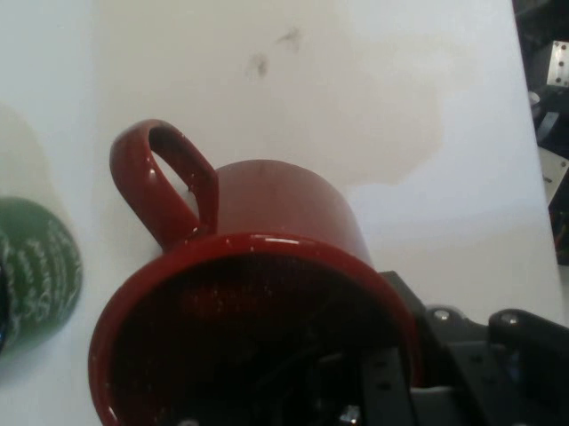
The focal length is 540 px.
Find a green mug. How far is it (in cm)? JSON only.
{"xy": [36, 267], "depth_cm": 24.2}
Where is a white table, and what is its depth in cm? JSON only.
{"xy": [400, 106], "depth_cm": 27.1}
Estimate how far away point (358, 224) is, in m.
0.275
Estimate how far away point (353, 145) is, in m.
0.274
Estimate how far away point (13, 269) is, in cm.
22.5
